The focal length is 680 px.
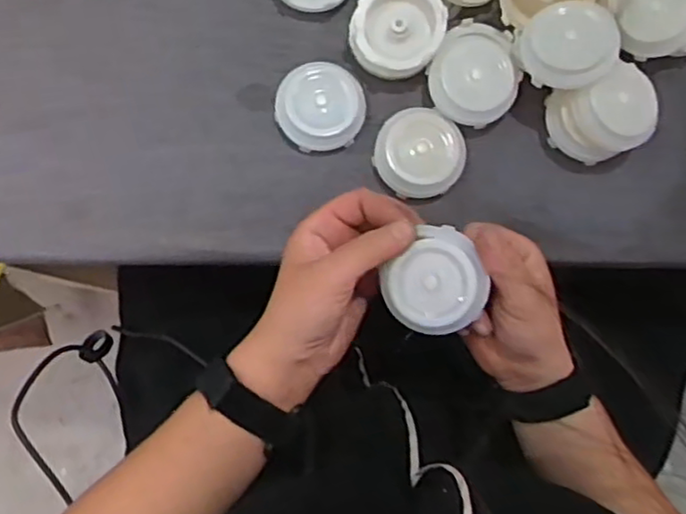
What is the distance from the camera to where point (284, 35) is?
0.472 m

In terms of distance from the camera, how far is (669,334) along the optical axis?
60.8 centimetres

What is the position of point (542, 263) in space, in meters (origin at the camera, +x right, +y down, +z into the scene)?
(0.117, 0.004, 0.400)

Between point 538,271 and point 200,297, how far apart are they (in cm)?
29.3

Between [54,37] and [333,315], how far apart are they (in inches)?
10.48

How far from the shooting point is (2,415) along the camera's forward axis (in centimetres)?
107.7

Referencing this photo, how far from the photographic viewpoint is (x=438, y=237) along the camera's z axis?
373 mm

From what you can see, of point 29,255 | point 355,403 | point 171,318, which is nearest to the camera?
point 29,255

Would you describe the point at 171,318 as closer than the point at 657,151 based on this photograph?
No

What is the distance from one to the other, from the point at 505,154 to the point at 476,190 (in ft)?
0.101

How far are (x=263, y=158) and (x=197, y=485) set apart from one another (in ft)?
0.688

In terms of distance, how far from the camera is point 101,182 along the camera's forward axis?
442 millimetres

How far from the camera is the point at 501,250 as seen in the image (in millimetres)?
371

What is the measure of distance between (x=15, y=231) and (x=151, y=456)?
0.177 m

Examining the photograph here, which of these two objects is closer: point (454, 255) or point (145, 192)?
point (454, 255)

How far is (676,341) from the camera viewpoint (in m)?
0.610

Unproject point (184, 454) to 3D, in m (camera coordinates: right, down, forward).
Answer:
(-0.086, 0.108, 0.373)

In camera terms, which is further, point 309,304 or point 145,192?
point 145,192

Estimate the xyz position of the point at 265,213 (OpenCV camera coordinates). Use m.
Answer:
(-0.050, -0.028, 0.446)

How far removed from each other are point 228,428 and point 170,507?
50 millimetres

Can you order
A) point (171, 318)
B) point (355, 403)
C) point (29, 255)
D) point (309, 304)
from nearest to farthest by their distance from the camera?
point (309, 304) < point (29, 255) < point (355, 403) < point (171, 318)

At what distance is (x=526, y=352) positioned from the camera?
0.391 metres

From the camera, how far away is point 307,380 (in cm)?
39.0
